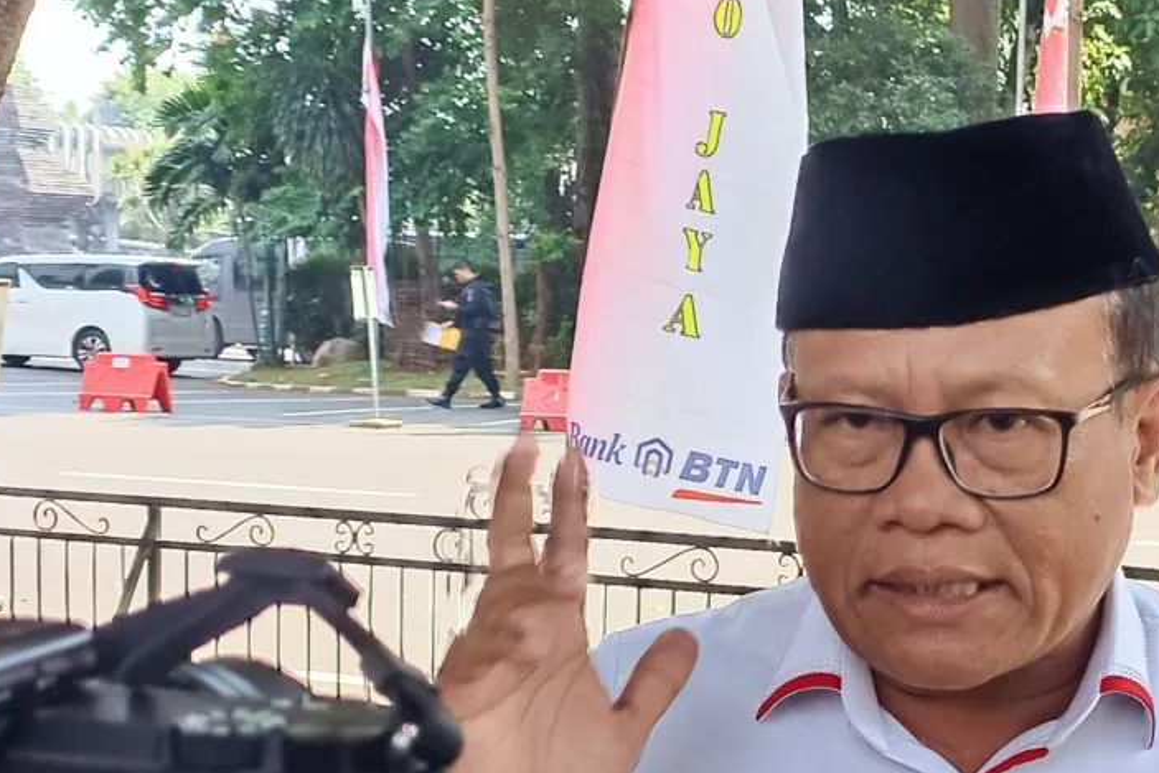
How far does the camera sit from the eyeglasses? Reply in plain English.
The z-distance from the camera to the eyeglasses is 1.27 m.

depth of the metal fence
Reply in plain English.
From the lens, the metal fence is about 3.00 m away.

Find the depth of the black peci cap at x=958, y=226. Reply in plain English.
The distance from the camera to the black peci cap at x=958, y=226 is 1.27 m.

Has the surface at x=795, y=742 got more than 3 m of space between it and the camera? Answer yes or no.
no

